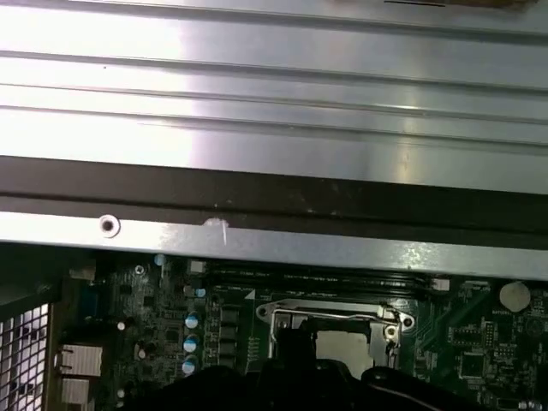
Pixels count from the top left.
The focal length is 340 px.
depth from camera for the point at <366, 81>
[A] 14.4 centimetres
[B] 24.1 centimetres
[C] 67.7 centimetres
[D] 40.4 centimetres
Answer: B
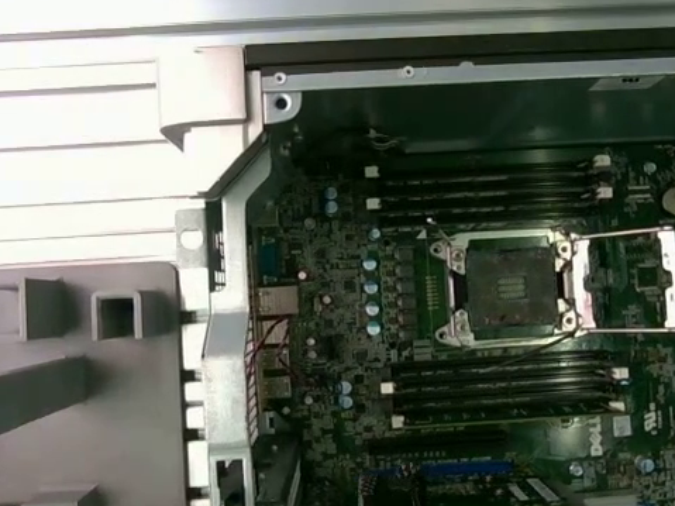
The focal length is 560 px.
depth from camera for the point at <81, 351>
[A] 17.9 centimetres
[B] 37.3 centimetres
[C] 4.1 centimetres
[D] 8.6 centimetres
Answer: B
